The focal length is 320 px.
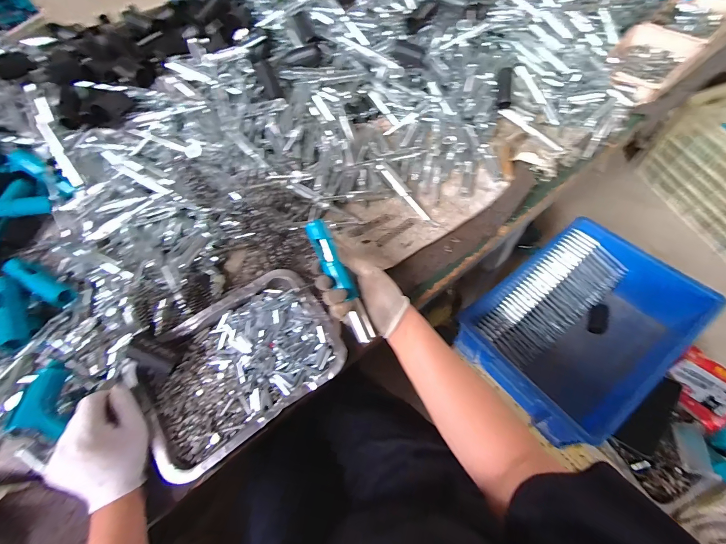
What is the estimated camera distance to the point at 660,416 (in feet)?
2.10

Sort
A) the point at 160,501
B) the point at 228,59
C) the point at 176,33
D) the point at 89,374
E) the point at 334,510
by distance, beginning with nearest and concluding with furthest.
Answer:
1. the point at 160,501
2. the point at 89,374
3. the point at 334,510
4. the point at 228,59
5. the point at 176,33

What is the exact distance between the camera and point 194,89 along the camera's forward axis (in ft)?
1.92

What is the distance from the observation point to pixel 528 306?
74.8cm

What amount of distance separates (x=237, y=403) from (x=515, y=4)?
87.3cm

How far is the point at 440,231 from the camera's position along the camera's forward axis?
538 millimetres

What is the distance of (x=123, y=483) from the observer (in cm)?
37.0

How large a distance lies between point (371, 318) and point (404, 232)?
0.18m

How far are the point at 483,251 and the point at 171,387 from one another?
505 mm

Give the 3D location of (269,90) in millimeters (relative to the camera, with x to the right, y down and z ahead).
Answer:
(-177, -343, 608)

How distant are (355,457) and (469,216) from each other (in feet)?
1.55

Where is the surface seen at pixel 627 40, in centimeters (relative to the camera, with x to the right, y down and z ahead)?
(62.1, -54.4, 75.5)

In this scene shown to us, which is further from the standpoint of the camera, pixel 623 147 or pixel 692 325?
pixel 623 147

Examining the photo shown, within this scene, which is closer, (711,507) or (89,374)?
(89,374)

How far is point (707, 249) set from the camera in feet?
4.19

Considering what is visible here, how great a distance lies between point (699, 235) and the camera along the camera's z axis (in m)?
1.28

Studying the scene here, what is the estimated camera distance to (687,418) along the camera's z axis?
0.62m

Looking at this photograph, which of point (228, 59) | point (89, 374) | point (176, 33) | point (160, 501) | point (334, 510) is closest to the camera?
point (160, 501)

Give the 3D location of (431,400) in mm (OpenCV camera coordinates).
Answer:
(88, 165, 413)

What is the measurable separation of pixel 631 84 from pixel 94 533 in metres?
1.10

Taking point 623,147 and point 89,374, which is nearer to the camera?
point 89,374

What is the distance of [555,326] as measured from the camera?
0.74 meters

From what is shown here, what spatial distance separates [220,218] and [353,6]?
49.2 centimetres
